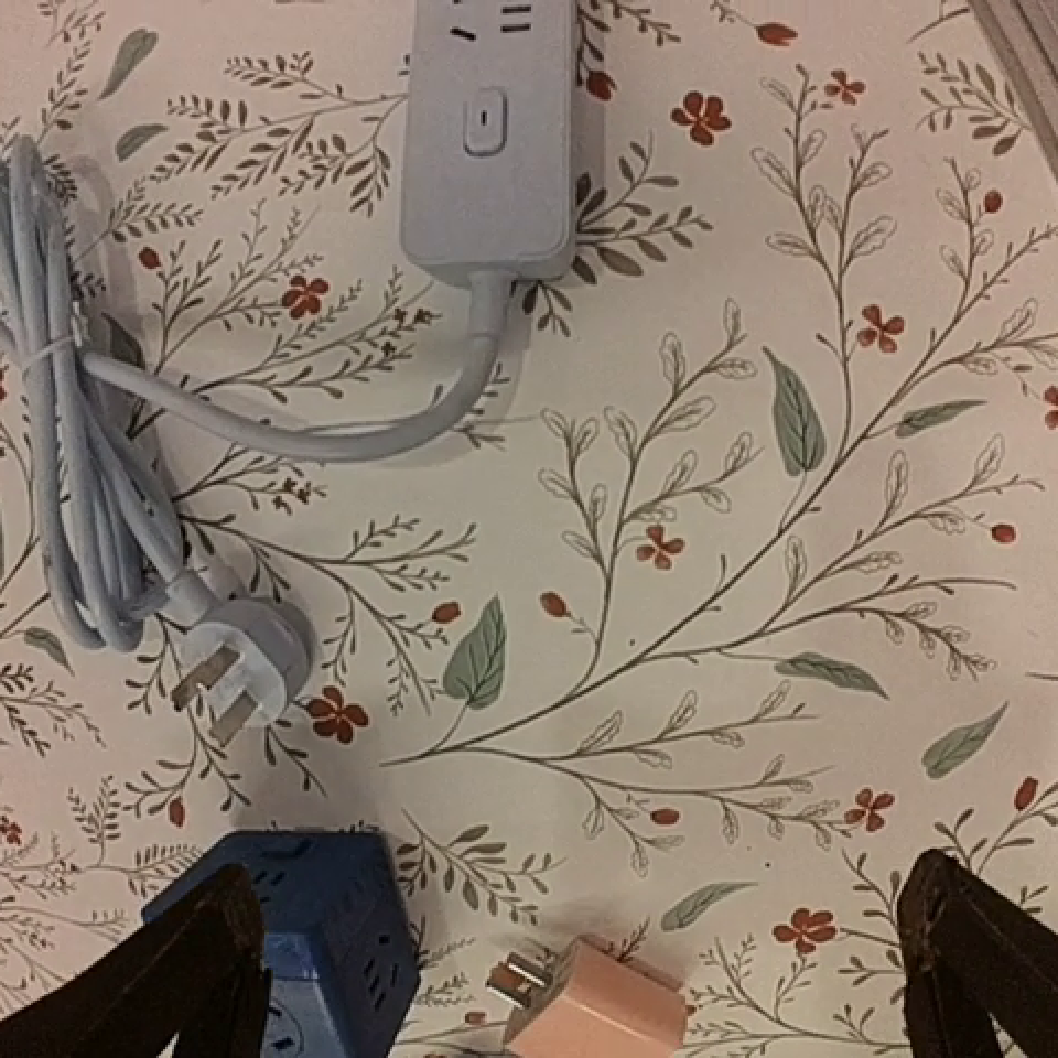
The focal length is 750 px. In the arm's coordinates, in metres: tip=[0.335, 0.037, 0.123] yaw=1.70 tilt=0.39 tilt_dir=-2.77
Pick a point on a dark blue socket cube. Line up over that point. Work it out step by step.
Dark blue socket cube: at (340, 953)
Spot straight below the gripper: (618, 691)
Gap right in the image ≈ -0.071 m
Gap up in the image ≈ -0.061 m
Image right, in the arm's axes = (cos(yaw), sin(yaw)) = (cos(1.70), sin(1.70)) = (-0.129, 0.992)
Image up, in the arm's axes = (-sin(yaw), cos(yaw)) = (-0.992, -0.129)
Move = gap right * image right + gap up * image up = -0.071 * (-0.129, 0.992) + (-0.061) * (-0.992, -0.129) = (0.070, -0.063) m
New position = tip + move = (0.335, 0.037) + (0.070, -0.063) = (0.405, -0.026) m
Distance to move = sqrt(0.070^2 + (-0.063)^2) = 0.094 m
Lined up to begin with (within 0.02 m)? 0.094 >= 0.02, so no
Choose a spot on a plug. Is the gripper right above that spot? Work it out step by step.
Plug: at (585, 1003)
Spot straight below the gripper: (618, 691)
Gap right in the image ≈ -0.009 m
Gap up in the image ≈ -0.092 m
Image right, in the arm's axes = (cos(yaw), sin(yaw)) = (cos(1.70), sin(1.70)) = (-0.129, 0.992)
Image up, in the arm's axes = (-sin(yaw), cos(yaw)) = (-0.992, -0.129)
Move = gap right * image right + gap up * image up = -0.009 * (-0.129, 0.992) + (-0.092) * (-0.992, -0.129) = (0.092, 0.003) m
New position = tip + move = (0.335, 0.037) + (0.092, 0.003) = (0.427, 0.040) m
Distance to move = sqrt(0.092^2 + 0.003^2) = 0.092 m
Lined up (within 0.02 m)? 0.092 >= 0.02, so no
